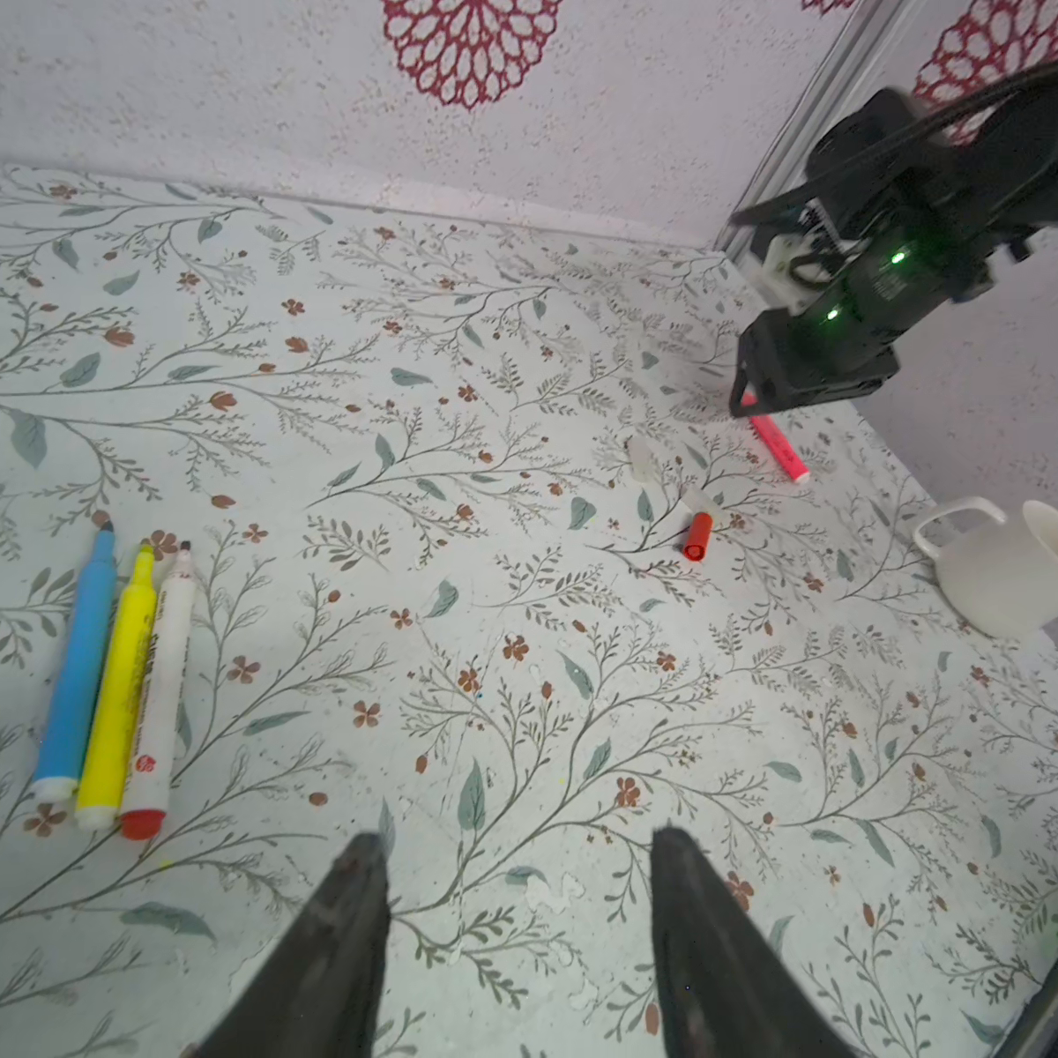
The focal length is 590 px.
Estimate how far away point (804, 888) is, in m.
0.332
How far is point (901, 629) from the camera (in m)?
0.493
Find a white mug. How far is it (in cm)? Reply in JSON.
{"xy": [1019, 567], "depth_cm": 49.0}
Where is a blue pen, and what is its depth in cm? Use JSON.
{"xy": [96, 582], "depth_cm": 27.5}
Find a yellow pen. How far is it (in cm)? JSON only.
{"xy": [131, 629], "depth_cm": 26.9}
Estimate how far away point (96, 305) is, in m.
0.381
